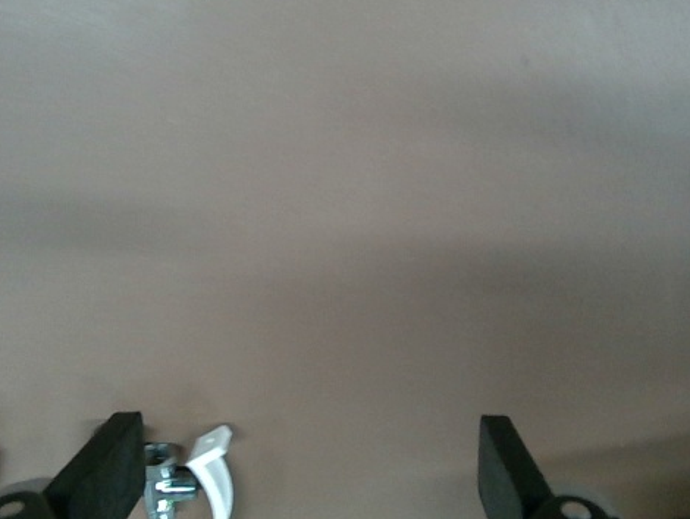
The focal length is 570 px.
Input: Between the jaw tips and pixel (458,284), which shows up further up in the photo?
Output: Pixel (458,284).
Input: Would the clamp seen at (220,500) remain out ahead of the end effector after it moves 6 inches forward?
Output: Yes.
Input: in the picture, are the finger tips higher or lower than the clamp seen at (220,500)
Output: Higher.
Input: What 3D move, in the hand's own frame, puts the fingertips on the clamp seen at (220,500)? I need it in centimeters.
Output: 7.6 centimeters left, 14.1 centimeters down, 21.2 centimeters forward.
